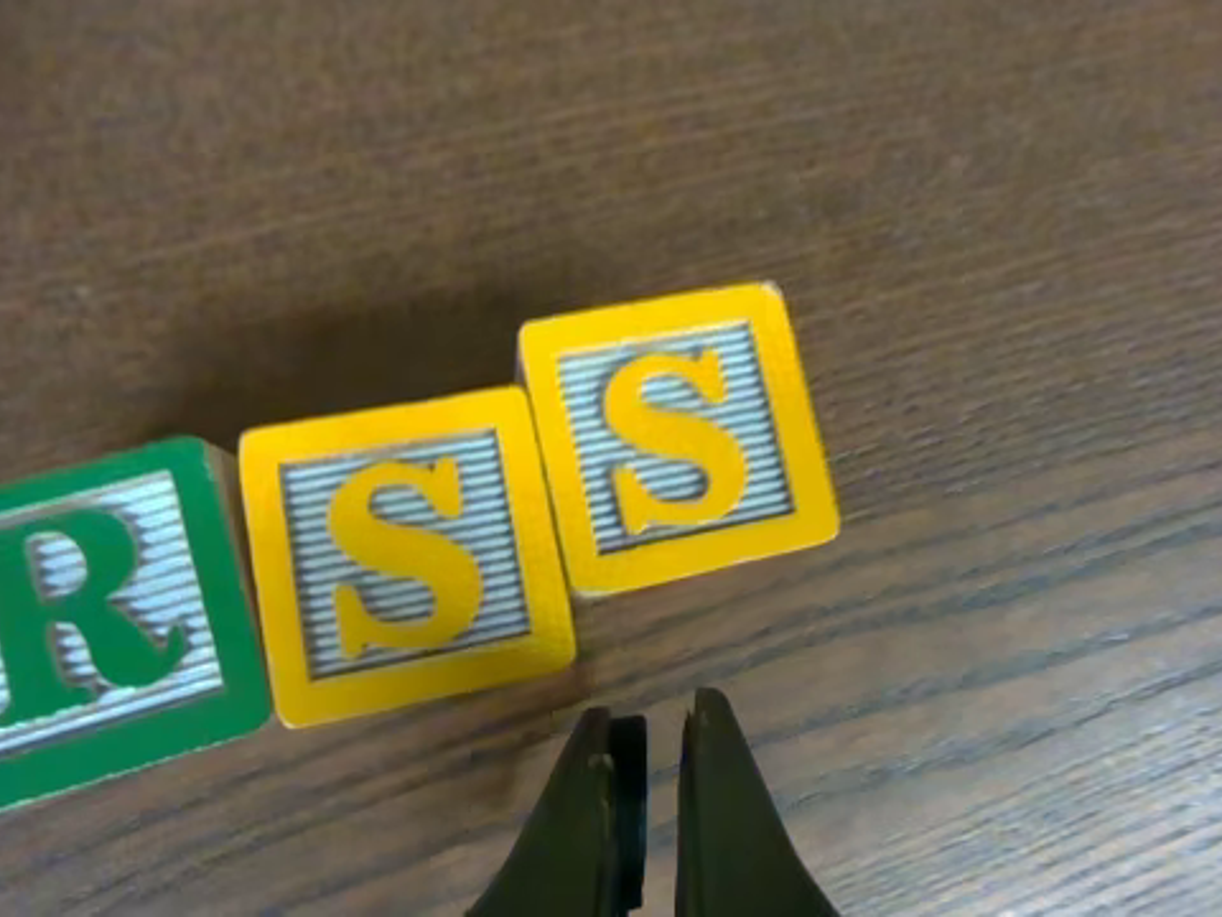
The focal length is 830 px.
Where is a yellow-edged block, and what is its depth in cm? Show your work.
Position in the image: (413, 594)
Endpoints: (259, 581), (550, 532)
Apparent span = sqrt((550 - 259)^2 + (581 - 532)^2) = 295 px
True span ≈ 2.9 cm
Depth = focal length * true span / apparent span = 830 * 2.9 / 295 = 8.2 cm
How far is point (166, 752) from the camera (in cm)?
7.8
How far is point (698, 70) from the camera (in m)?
0.132
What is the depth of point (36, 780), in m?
0.076
